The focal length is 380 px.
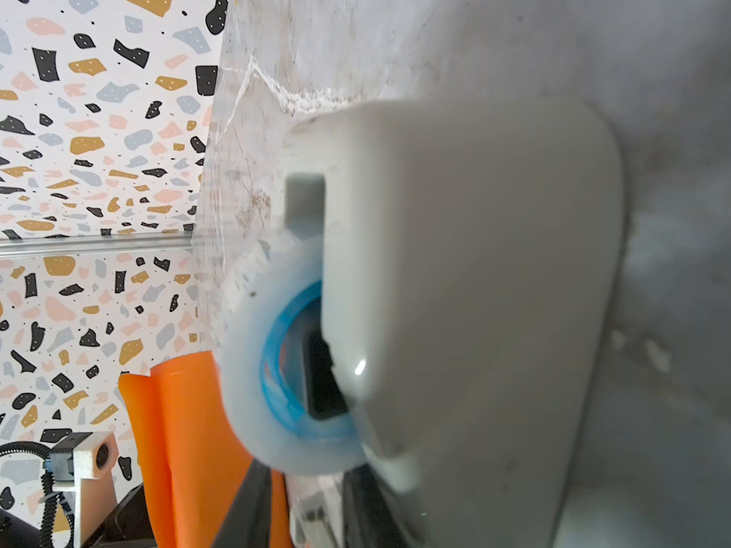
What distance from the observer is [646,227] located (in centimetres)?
7.1

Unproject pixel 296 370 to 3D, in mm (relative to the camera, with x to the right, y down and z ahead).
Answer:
(-13, 17, 70)

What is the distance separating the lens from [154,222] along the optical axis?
82.9 centimetres

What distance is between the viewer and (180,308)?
2.953ft

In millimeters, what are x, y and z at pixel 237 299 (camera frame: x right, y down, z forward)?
(-24, 4, 68)

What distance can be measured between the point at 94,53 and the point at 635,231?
55.5cm

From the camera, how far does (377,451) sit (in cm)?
7.0

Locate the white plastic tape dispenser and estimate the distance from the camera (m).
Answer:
(476, 272), 0.061 m

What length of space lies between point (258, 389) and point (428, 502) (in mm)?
36

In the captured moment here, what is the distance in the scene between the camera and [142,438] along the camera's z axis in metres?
0.242

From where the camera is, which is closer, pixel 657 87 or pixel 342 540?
pixel 657 87

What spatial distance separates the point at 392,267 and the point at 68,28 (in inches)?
20.70

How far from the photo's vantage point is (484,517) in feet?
0.260

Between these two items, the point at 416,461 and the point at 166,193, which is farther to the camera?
the point at 166,193

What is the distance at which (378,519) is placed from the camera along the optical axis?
75 mm

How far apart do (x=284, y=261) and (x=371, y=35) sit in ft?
0.352

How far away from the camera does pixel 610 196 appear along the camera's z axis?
7.1cm

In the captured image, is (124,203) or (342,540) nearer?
(342,540)
